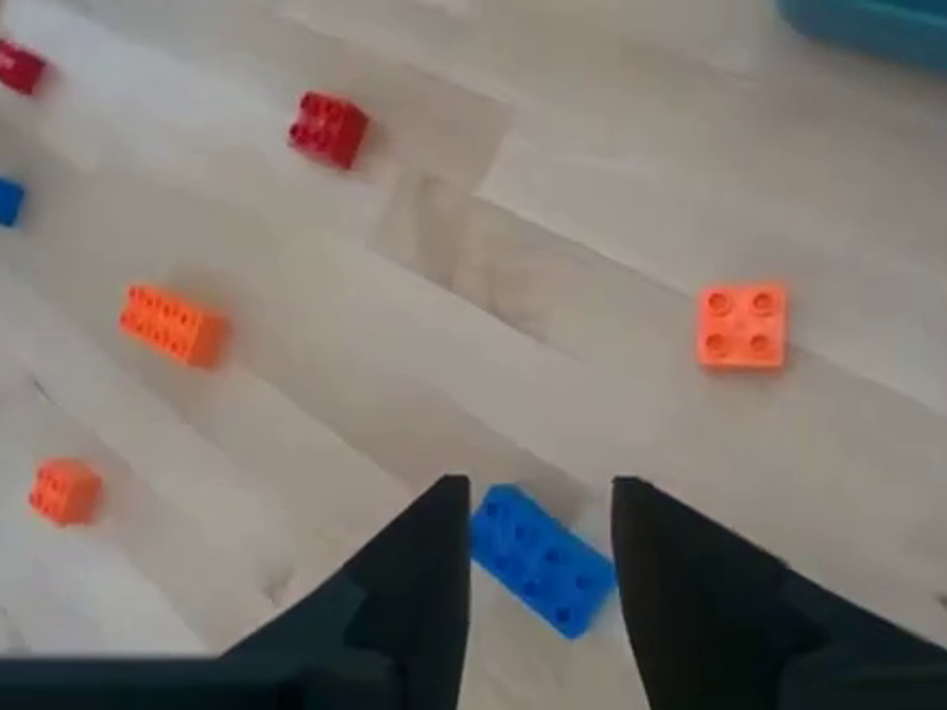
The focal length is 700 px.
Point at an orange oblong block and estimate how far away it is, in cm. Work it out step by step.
Pixel: (173, 324)
Endpoints: (163, 352), (185, 296)
Span in pixels = √((185 - 163)² + (352 - 296)²) = 60 px
Physical span ≈ 3.5 cm
Distance from the camera = focal length · physical span / span in pixels = 700 · 3.5 / 60 = 40.8 cm
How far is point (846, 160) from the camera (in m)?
0.28
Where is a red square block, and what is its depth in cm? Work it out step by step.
Pixel: (331, 130)
Endpoints: (297, 117), (364, 143)
Span in pixels = √((364 - 297)² + (143 - 117)²) = 72 px
Physical span ≈ 3.9 cm
Distance from the camera = focal length · physical span / span in pixels = 700 · 3.9 / 72 = 37.9 cm
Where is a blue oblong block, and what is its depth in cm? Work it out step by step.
Pixel: (542, 560)
Endpoints: (511, 593), (563, 527)
Span in pixels = √((563 - 511)² + (593 - 527)²) = 84 px
Physical span ≈ 3.5 cm
Distance from the camera = focal length · physical span / span in pixels = 700 · 3.5 / 84 = 29.2 cm
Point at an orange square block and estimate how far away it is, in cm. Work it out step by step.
Pixel: (738, 326)
Endpoints: (693, 326), (788, 326)
Span in pixels = 788 - 693 = 95 px
Physical span ≈ 3.5 cm
Distance from the camera = focal length · physical span / span in pixels = 700 · 3.5 / 95 = 25.8 cm
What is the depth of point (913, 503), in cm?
25.6
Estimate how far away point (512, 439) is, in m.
0.33
